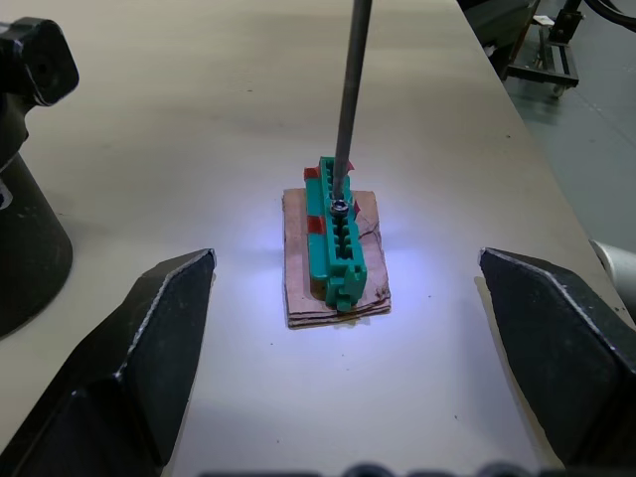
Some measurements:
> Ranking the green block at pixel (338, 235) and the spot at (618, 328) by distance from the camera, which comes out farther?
The green block at pixel (338, 235)
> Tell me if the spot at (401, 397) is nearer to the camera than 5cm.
No
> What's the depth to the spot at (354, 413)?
~8.6cm
